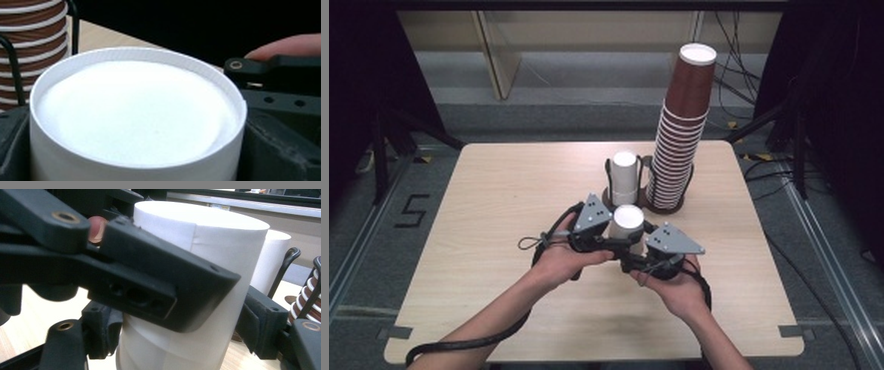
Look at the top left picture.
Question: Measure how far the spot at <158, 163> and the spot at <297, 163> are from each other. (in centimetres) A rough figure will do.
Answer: ~3 centimetres

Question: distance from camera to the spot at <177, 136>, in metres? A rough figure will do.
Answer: I'd say 0.08 metres.

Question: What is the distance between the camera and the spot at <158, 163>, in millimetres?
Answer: Estimated at 74 millimetres.

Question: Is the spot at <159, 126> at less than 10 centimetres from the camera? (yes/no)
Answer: yes

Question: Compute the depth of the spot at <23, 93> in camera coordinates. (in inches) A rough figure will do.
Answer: 10 inches, roughly.

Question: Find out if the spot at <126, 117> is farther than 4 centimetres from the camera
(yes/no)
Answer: yes

